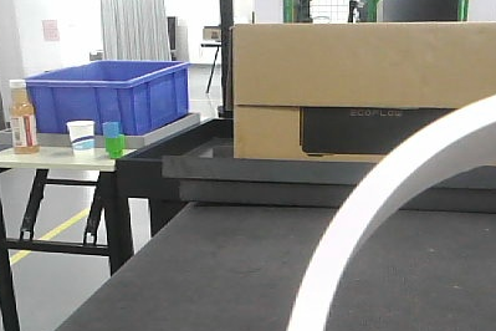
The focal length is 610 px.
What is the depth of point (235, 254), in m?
0.810
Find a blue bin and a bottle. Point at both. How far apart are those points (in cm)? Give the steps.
Blue bin: at (143, 95), depth: about 161.3 cm
Bottle: at (21, 112), depth: about 148.6 cm
Gap in the image plane: about 27.2 cm
Depth gap = 161.3 - 148.6 = 12.7 cm
Straight-line distance = sqrt(gap in the image plane^2 + depth gap^2) = sqrt(27.2^2 + 12.7^2) = 30.0 cm
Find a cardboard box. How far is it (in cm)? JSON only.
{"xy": [378, 72], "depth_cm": 93.5}
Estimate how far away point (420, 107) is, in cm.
93.7
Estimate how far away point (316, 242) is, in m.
0.847
